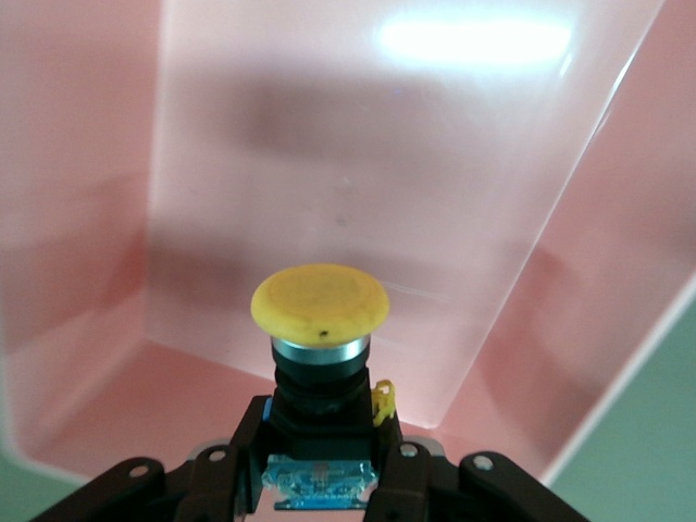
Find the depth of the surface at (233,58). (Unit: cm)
That's 21.9cm.

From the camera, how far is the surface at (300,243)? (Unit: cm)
The depth is 26.2cm.

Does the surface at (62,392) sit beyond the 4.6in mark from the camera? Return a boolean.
True

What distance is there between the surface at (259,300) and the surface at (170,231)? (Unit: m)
The distance is about 0.167m.

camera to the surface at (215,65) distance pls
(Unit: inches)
Its depth is about 8.7in.

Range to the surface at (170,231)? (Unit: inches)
10.6in, roughly.

